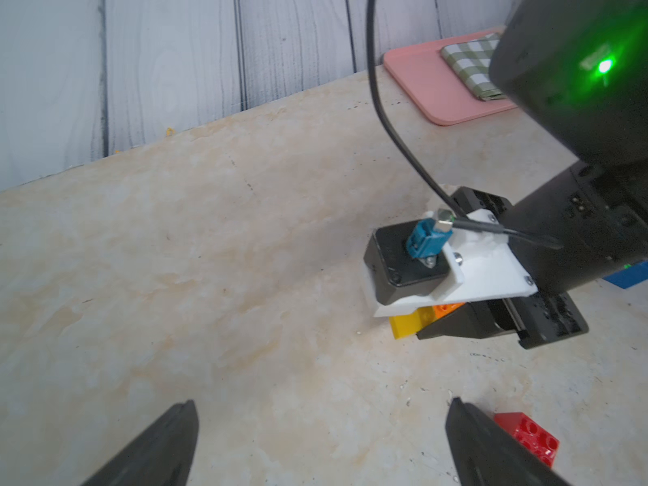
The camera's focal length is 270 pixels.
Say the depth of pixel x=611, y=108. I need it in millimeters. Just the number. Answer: 90
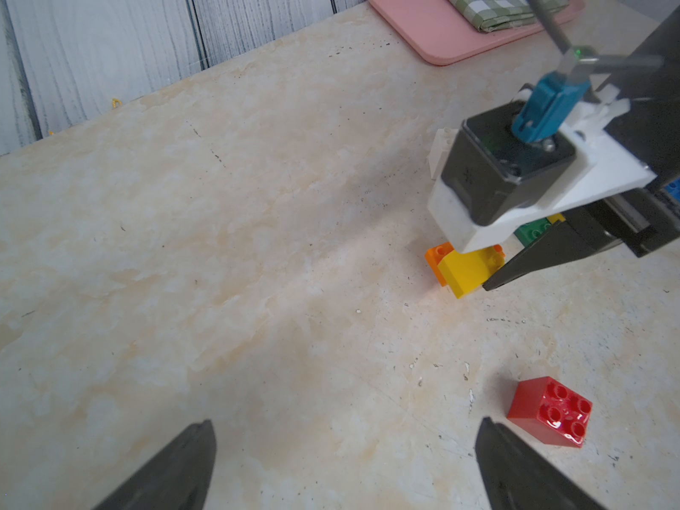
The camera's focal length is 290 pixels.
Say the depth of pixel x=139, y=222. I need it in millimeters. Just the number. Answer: 291
